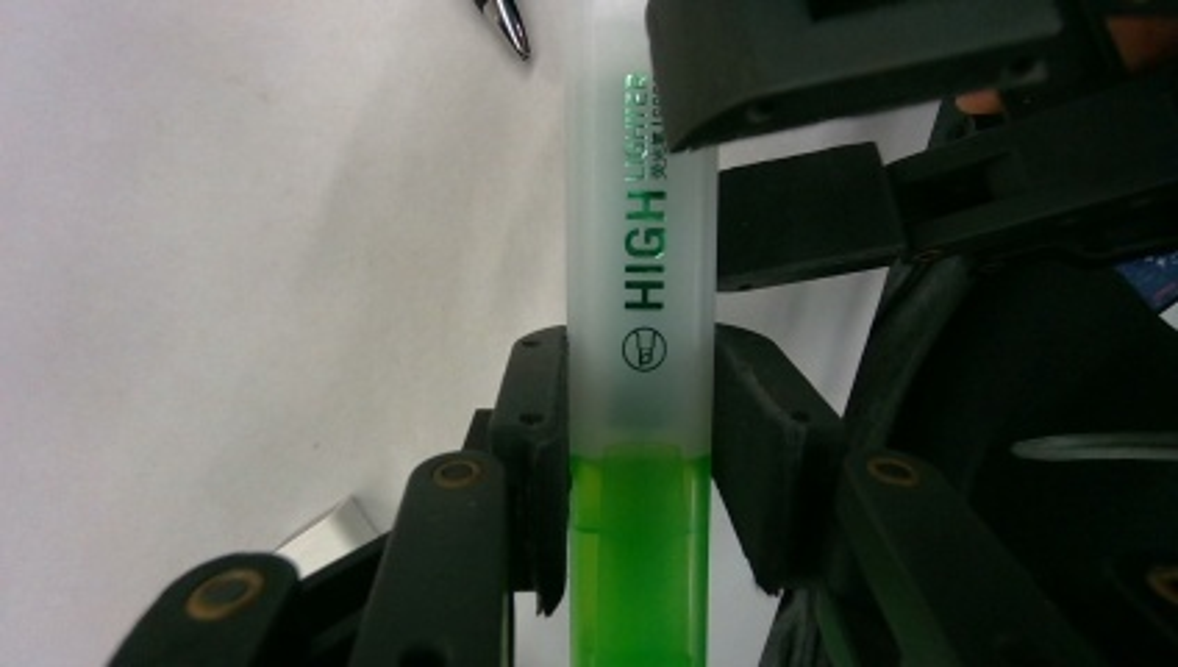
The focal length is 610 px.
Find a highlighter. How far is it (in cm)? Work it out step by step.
Pixel: (640, 318)
Edge pixels: (568, 333), (712, 333)
Size in the image = 712 - 568 = 144 px
Actual size: about 2.0 cm
Distance = focal length * actual size / size in the image = 610 * 2.0 / 144 = 8.5 cm
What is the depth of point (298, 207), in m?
0.159
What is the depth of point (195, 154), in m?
0.154
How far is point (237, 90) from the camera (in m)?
0.156
